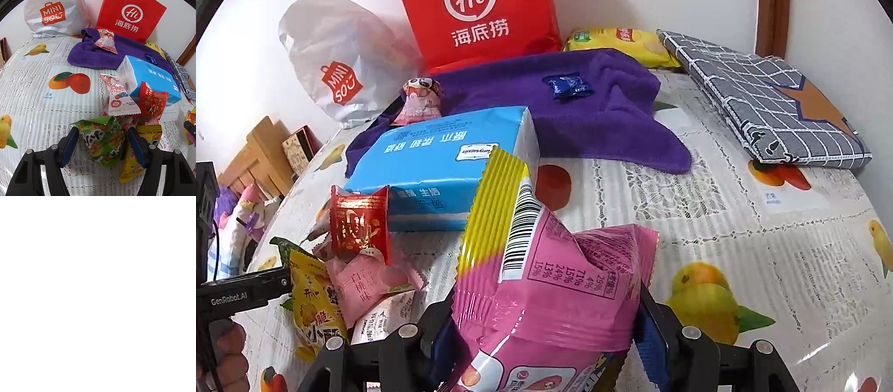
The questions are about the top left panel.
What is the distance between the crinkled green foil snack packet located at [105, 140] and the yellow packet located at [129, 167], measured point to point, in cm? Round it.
roughly 5 cm

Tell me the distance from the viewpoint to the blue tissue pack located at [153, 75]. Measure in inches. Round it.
roughly 6 in

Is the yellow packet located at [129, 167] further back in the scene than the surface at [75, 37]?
no

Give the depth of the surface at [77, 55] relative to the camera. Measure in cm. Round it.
roughly 18 cm

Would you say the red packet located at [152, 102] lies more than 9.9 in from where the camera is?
no

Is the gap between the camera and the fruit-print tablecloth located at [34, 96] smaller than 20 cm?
yes

